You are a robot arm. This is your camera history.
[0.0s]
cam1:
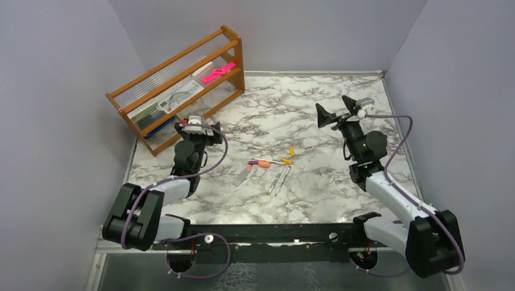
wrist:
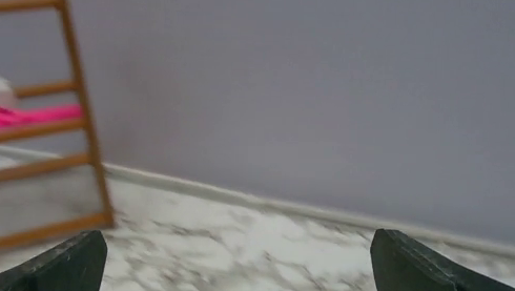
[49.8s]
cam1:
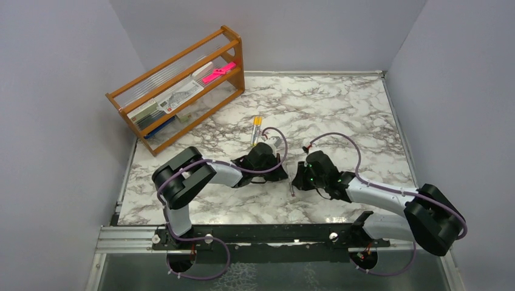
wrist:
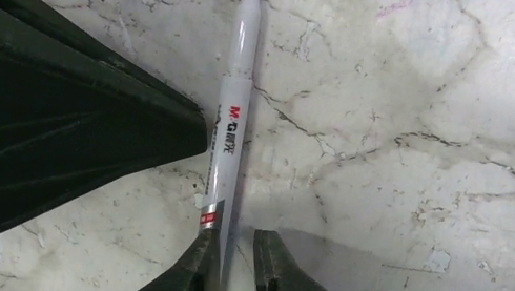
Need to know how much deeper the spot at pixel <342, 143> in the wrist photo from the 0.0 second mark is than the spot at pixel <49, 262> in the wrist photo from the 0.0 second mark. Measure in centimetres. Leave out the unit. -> 48.5
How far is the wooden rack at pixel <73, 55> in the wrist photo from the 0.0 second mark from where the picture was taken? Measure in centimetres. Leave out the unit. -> 49.6
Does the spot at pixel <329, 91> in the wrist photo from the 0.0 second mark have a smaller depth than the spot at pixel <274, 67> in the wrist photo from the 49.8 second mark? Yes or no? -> No.
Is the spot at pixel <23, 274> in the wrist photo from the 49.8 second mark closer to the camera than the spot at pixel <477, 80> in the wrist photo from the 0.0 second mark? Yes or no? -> Yes.
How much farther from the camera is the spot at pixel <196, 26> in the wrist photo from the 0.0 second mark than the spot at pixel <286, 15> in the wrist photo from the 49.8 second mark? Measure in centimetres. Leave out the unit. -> 43.9
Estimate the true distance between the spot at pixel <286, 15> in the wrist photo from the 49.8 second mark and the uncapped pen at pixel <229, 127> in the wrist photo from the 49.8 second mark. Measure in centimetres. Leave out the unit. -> 3.9
